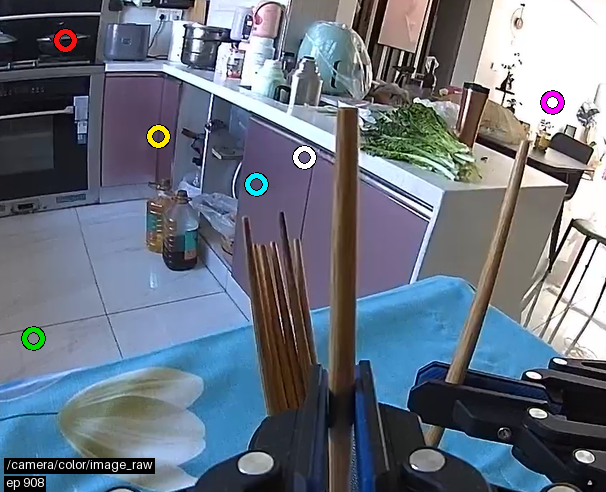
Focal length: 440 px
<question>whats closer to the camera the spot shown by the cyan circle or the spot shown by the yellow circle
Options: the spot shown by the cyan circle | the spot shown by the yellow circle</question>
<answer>the spot shown by the cyan circle</answer>
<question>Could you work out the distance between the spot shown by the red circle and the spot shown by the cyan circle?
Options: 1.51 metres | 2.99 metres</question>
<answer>1.51 metres</answer>
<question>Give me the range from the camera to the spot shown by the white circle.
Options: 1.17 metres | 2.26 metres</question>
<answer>1.17 metres</answer>
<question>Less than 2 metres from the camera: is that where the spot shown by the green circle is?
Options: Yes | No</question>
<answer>Yes</answer>
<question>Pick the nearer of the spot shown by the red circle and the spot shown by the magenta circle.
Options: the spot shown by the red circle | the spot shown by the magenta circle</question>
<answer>the spot shown by the red circle</answer>
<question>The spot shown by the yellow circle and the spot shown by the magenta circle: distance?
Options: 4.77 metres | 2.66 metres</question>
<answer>4.77 metres</answer>
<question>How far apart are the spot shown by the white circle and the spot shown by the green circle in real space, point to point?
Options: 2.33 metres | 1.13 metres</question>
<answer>1.13 metres</answer>
